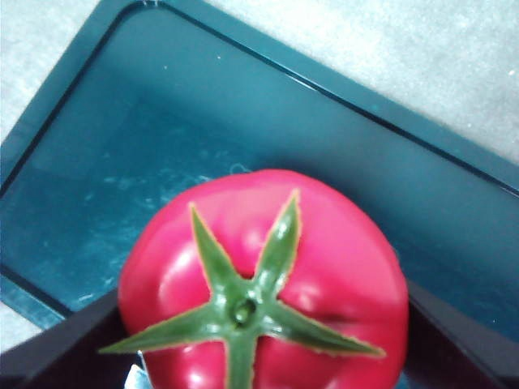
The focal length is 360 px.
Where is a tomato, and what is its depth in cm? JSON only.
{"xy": [343, 281], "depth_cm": 8.5}
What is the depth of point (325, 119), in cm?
16.3
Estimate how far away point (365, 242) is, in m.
0.090
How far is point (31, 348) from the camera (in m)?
0.076
